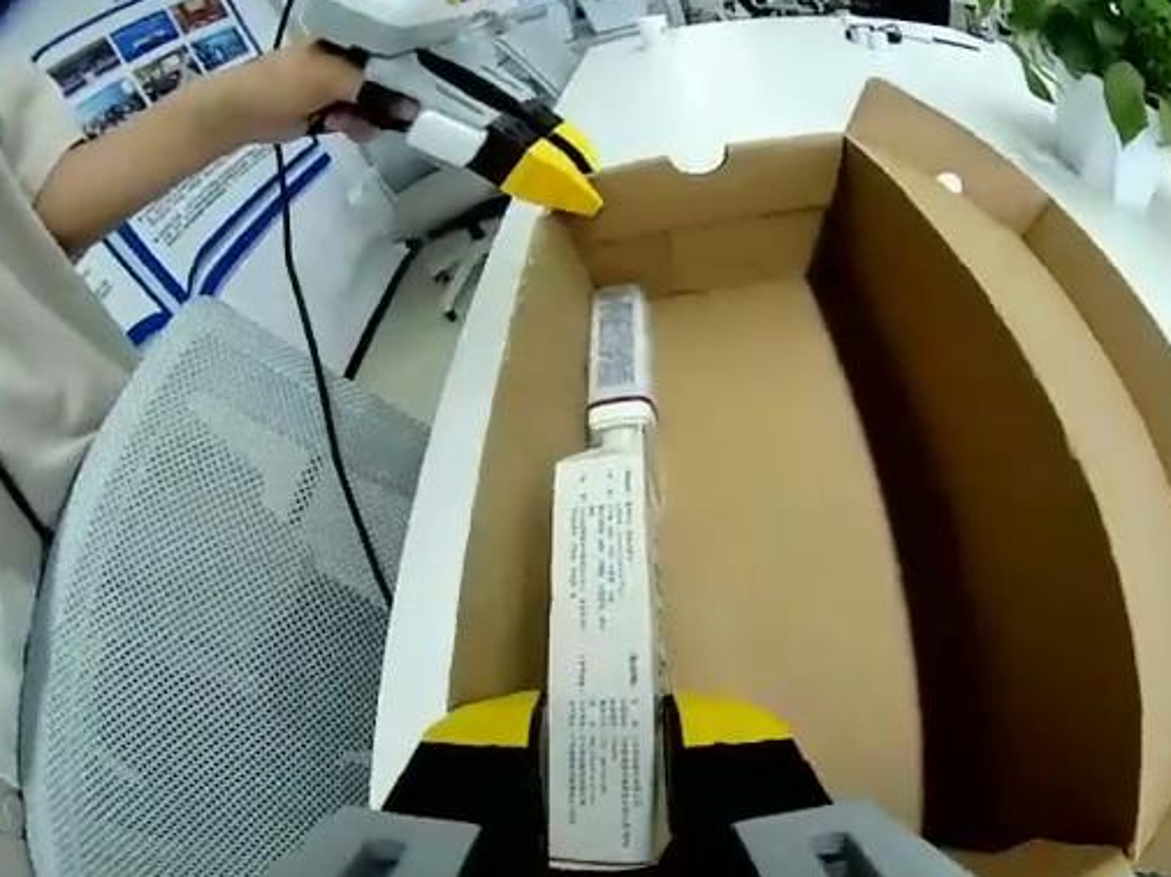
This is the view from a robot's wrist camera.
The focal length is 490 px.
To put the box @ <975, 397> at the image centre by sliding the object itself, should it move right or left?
left

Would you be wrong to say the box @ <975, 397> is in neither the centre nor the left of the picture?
no

